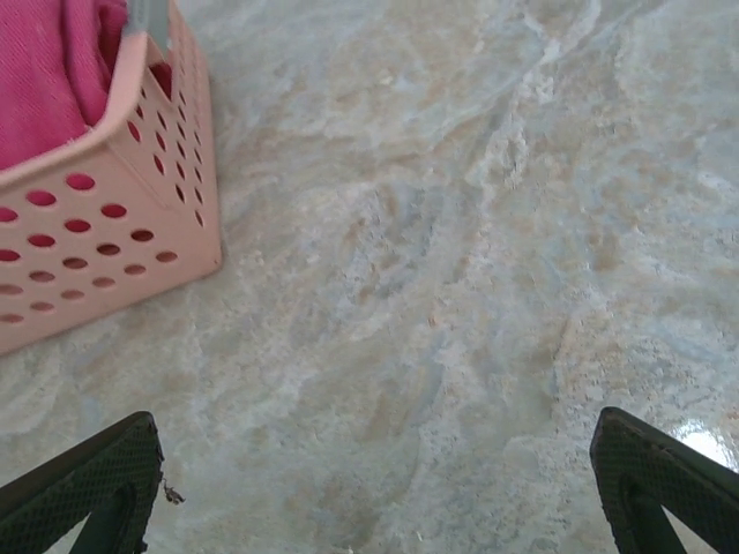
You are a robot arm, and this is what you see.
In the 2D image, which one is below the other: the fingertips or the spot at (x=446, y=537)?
the spot at (x=446, y=537)

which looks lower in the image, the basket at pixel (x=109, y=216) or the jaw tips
the jaw tips

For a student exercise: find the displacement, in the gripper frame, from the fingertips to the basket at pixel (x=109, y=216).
9.6 centimetres to the left / 2.0 centimetres up / 8.5 centimetres forward

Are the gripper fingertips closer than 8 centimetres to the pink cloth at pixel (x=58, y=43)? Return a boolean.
false

